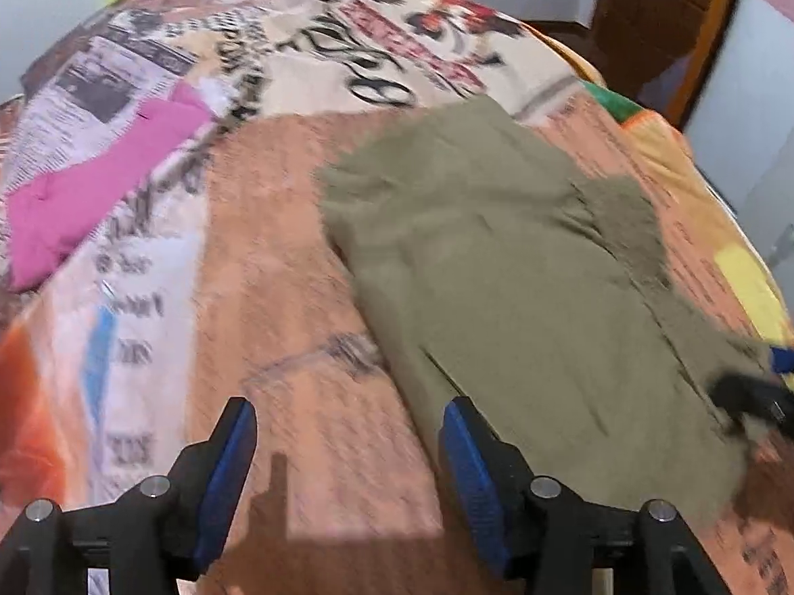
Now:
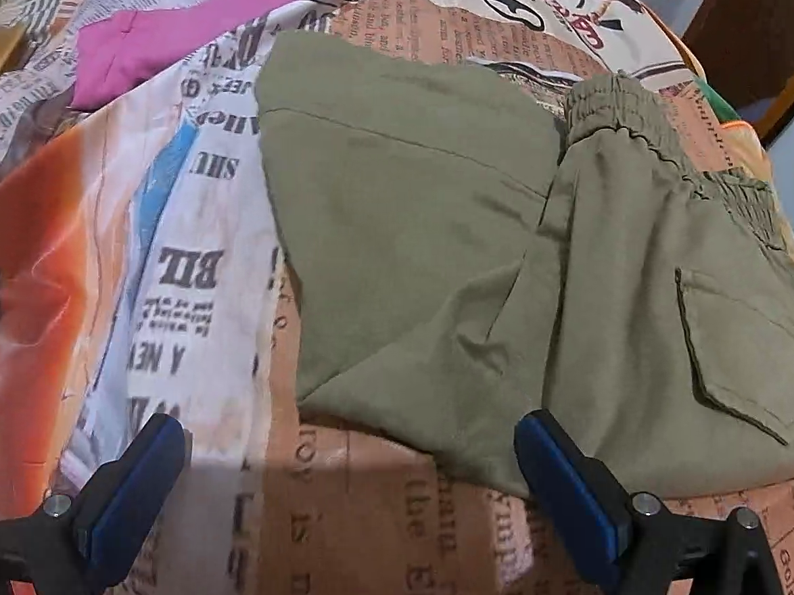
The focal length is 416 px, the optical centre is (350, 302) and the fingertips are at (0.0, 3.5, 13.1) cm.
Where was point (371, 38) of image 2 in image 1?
[243, 176]
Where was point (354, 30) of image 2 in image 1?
[229, 170]
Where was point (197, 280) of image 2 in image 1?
[139, 458]
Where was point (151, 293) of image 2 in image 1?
[107, 474]
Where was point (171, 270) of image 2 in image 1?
[117, 452]
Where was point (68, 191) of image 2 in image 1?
[28, 377]
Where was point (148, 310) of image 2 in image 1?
[109, 486]
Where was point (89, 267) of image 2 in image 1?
[60, 438]
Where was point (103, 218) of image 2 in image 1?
[61, 396]
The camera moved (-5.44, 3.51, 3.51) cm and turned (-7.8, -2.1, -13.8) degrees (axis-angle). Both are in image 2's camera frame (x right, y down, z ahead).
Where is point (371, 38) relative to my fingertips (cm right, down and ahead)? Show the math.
Same point in image 1: (243, 176)
Lens distortion: too large to triangulate
Depth: about 25.4 cm
Right of the camera: about 1.5 cm
Down from the camera: about -18.9 cm
From the fingertips = (right, down, depth) - fingertips = (1.5, -18.9, 25.4) - (0.0, 3.5, 13.1) = (1.5, -22.4, 12.3) cm
Is that point where the fingertips would close? no
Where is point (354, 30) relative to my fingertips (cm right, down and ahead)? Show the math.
Same point in image 1: (229, 170)
Lens distortion: too large to triangulate
Depth: about 25.5 cm
Right of the camera: about 0.3 cm
Down from the camera: about -19.7 cm
From the fingertips = (right, down, depth) - fingertips = (0.3, -19.7, 25.5) - (0.0, 3.5, 13.1) = (0.3, -23.2, 12.4) cm
Is that point where the fingertips would close? no
